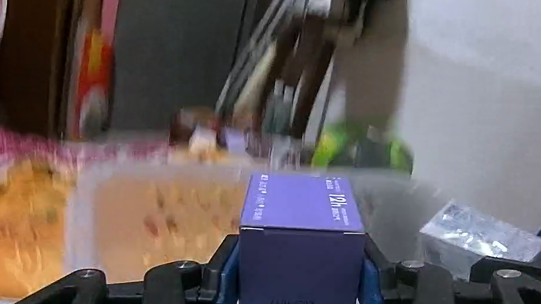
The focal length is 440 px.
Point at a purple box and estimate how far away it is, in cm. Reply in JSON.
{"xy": [301, 241], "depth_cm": 12.6}
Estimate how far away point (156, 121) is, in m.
2.561
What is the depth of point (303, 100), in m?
1.606
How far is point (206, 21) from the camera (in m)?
2.486
